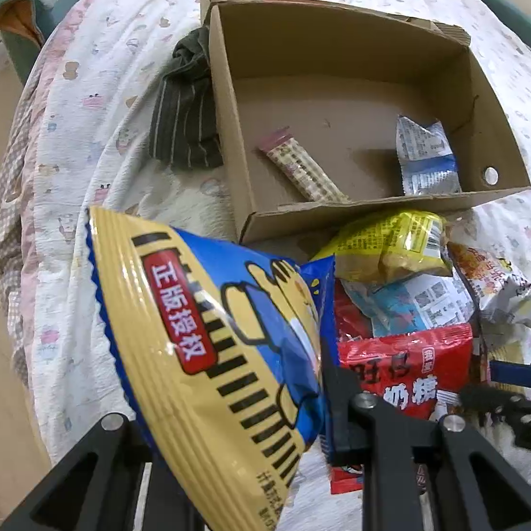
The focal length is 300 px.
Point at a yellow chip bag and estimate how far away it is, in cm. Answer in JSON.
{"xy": [382, 248], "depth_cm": 17.1}
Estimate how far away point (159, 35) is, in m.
0.290
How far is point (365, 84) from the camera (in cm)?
28.8
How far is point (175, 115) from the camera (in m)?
0.221
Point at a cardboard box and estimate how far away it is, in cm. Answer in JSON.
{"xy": [334, 72], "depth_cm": 27.1}
